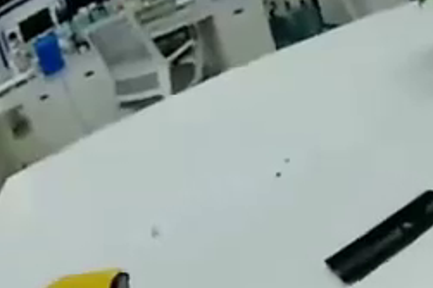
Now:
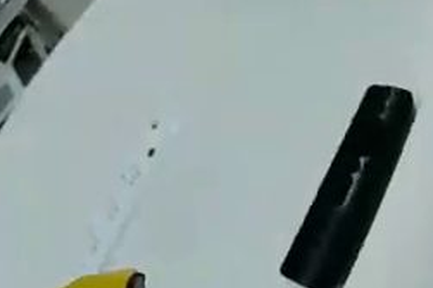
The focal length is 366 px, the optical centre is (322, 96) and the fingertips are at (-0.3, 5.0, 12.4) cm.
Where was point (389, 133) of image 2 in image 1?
[426, 217]
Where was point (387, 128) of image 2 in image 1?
[427, 214]
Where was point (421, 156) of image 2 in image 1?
out of view
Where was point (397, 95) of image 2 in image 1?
out of view
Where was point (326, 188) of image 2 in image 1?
[377, 230]
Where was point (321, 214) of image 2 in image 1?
[367, 241]
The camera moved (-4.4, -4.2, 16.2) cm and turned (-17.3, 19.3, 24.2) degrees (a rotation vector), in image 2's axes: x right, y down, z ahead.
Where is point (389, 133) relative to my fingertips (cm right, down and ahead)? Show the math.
Match in image 1: (426, 217)
Lens distortion: too large to triangulate
Depth by eye: about 25.0 cm
Right of the camera = (x - centre x) * depth / focal length = (389 - 322) * 25.0 / 366 = 4.6 cm
Down from the camera = (y - centre y) * depth / focal length = (133 - 96) * 25.0 / 366 = 2.5 cm
Offset = (right, down, depth) - fingertips = (4.6, 2.5, 25.0) - (-0.3, 5.0, 12.4) = (4.9, -2.5, 12.6) cm
Is that point where the fingertips would close? no
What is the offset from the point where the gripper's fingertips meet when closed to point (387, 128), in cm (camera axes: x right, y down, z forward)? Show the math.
Match in image 1: (427, 214)
Lens distortion: too large to triangulate
Depth by eye: about 25.1 cm
Right of the camera = (x - centre x) * depth / focal length = (387 - 322) * 25.1 / 366 = 4.5 cm
Down from the camera = (y - centre y) * depth / focal length = (128 - 96) * 25.1 / 366 = 2.2 cm
Offset = (right, down, depth) - fingertips = (4.5, 2.2, 25.1) - (-0.3, 5.0, 12.4) = (4.8, -2.8, 12.7) cm
Is that point where the fingertips would close? no
